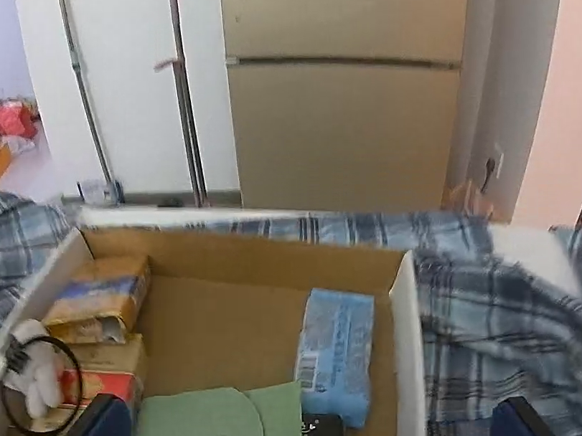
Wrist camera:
- Camera's view: is rightward or leftward the way to push the blue tissue pack at (336,354) so it ends up touching the yellow-blue packet at (101,297)?
(A) leftward
(B) rightward
- (A)
- To slide the open cardboard box at (410,368) toward the centre of the photo, which side of it should I push, left or right?
(A) right
(B) left
- (A)
- If the picture were reflected across its vertical centre line, is the blue tissue pack at (336,354) then to the right or left of the yellow-blue packet at (101,297)?
(A) right
(B) left
- (B)
- If a crop mistakenly cut the part of the blue plaid cloth at (524,340) out of the photo, which half was kept, right or left?
(A) right
(B) left
- (B)
- If the image were mistakenly rotated a full 360 degrees, which side of centre would the open cardboard box at (410,368) land on, left or right?
(A) left
(B) right
- (B)
